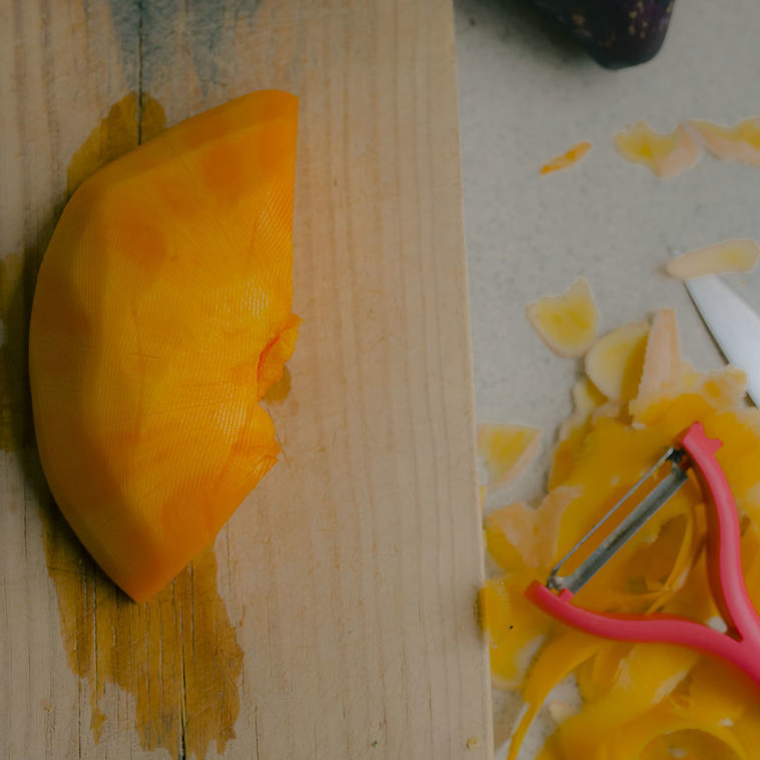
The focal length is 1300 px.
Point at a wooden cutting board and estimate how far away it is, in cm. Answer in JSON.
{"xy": [353, 412], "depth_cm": 34.6}
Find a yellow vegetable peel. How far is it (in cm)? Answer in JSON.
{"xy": [565, 319], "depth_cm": 36.7}
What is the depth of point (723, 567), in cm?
34.5
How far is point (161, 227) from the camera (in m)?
0.32
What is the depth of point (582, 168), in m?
0.37
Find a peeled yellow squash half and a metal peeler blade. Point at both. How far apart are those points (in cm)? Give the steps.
Peeled yellow squash half: at (167, 338), depth: about 31.2 cm
Metal peeler blade: at (623, 524), depth: about 34.8 cm
Difference across the image: about 12.5 cm
Depth difference = 34.8 - 31.2 = 3.6 cm
Total distance = sqrt(difference across the image^2 + depth difference^2) = sqrt(12.5^2 + 3.6^2) = 13.0 cm
